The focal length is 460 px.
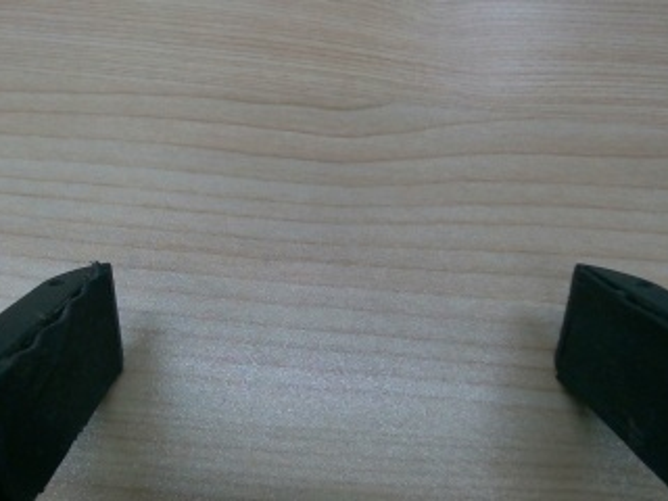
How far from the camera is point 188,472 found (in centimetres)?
9.3

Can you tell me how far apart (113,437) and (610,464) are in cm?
10.6

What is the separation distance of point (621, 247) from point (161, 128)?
0.416 feet

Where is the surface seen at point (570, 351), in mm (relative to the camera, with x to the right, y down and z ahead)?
(44, 19, 88)

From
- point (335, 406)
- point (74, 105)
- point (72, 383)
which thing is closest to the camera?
point (72, 383)

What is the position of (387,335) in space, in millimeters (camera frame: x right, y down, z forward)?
(12, 20, 108)

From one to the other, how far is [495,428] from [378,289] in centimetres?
4.0

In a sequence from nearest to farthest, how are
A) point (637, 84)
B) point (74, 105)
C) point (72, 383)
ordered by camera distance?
point (72, 383)
point (74, 105)
point (637, 84)

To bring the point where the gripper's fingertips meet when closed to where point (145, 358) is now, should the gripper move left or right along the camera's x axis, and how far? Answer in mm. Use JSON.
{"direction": "left", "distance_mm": 43}

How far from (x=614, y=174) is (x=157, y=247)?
0.125 meters

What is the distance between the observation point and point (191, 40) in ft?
0.456

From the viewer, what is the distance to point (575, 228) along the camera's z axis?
12.4cm

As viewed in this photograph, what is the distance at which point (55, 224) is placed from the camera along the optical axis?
10.8 centimetres

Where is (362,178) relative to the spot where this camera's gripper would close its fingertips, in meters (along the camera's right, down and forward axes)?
(0.008, -0.026, 0.010)

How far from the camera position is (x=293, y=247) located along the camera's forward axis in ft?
0.377

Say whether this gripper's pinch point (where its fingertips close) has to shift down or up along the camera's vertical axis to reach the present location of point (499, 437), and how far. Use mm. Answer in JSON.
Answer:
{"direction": "down", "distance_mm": 34}

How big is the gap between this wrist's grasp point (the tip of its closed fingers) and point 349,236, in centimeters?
1.2

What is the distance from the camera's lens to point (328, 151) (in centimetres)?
12.5

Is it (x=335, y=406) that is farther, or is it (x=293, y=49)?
(x=293, y=49)

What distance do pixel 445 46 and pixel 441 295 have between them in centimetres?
8.4

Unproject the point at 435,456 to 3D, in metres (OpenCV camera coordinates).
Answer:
(0.021, 0.044, 0.098)

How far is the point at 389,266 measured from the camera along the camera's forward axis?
11.5cm

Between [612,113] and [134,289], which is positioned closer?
[134,289]

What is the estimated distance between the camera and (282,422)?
0.099 metres

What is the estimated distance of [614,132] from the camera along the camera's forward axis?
0.139m

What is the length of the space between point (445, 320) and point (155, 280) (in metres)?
0.071

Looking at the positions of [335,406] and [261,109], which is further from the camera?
[261,109]
